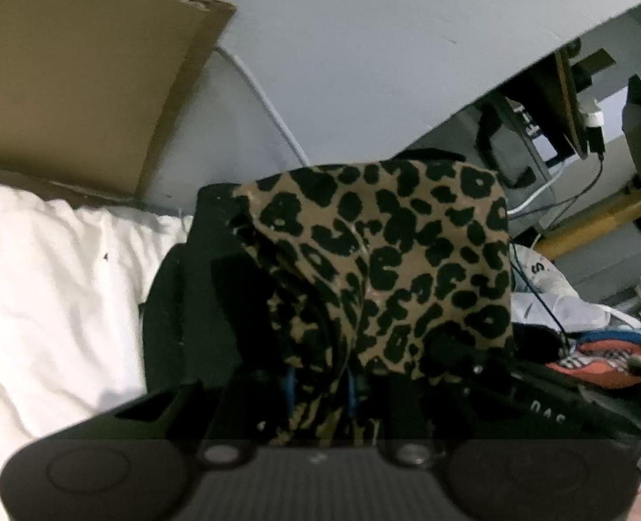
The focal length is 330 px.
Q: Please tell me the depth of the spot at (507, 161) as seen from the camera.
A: 50.5 centimeters.
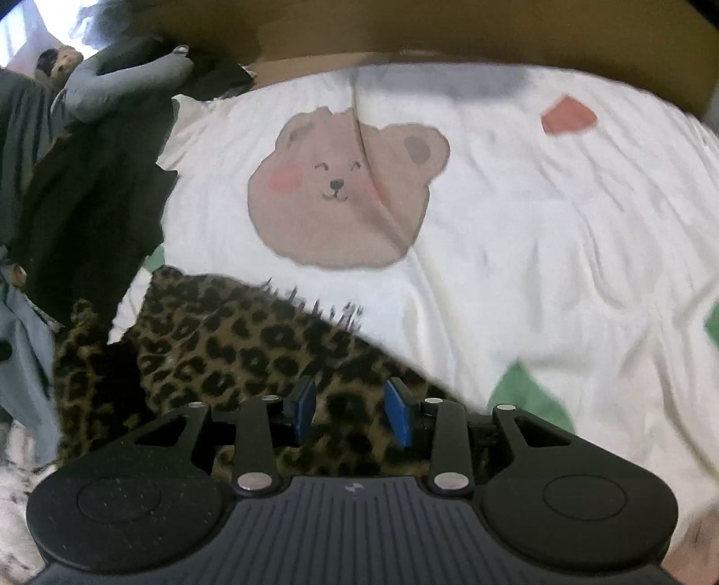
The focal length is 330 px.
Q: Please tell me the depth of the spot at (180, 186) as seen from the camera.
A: 38.0 centimeters.
